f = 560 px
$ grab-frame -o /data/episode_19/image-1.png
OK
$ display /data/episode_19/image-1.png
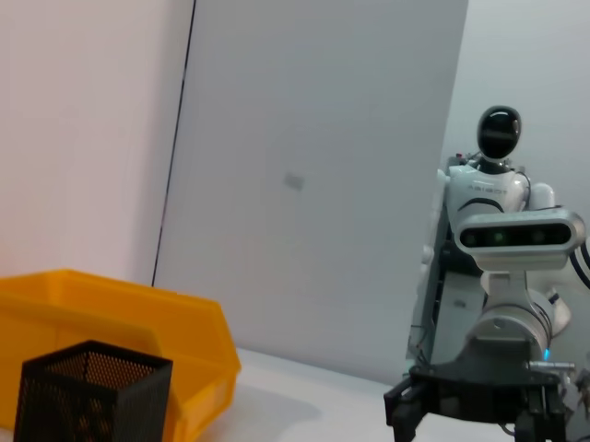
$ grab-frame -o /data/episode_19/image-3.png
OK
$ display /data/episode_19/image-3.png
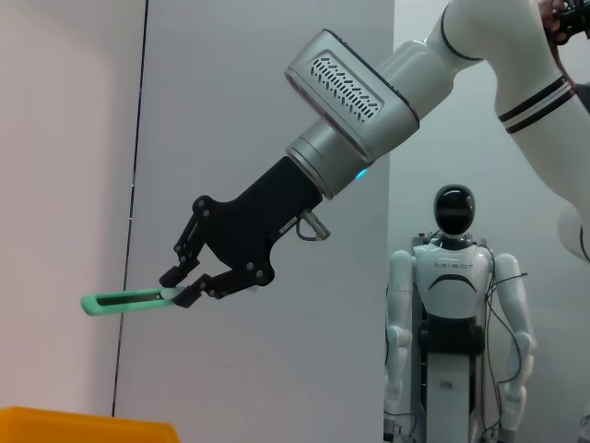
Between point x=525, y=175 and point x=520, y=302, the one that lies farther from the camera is point x=525, y=175.
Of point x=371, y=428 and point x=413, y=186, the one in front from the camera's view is point x=371, y=428.
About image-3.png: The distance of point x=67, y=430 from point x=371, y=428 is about forty-one centimetres.
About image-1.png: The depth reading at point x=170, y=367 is forty centimetres.
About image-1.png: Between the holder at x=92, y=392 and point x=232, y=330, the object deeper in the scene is point x=232, y=330.
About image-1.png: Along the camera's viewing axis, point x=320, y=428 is sixty-one centimetres out.
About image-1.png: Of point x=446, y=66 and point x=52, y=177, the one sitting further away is point x=446, y=66.
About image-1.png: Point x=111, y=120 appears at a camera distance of seventy-five centimetres.
